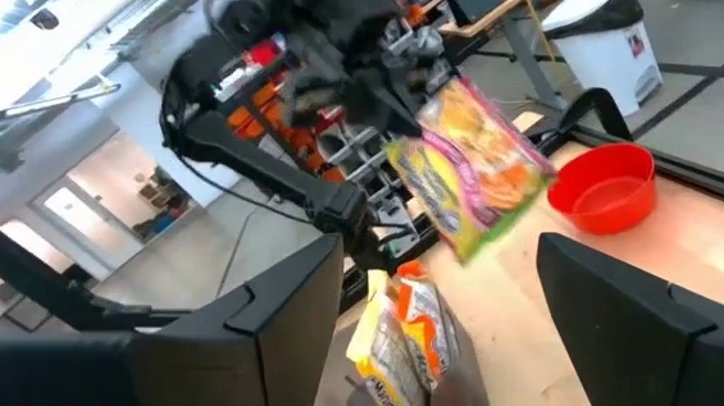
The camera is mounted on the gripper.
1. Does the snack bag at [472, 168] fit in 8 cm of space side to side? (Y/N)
N
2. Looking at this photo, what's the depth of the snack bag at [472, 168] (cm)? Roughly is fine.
around 34 cm
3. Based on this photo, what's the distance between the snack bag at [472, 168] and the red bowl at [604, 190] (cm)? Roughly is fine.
around 26 cm
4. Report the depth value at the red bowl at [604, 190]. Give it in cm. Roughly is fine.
around 51 cm
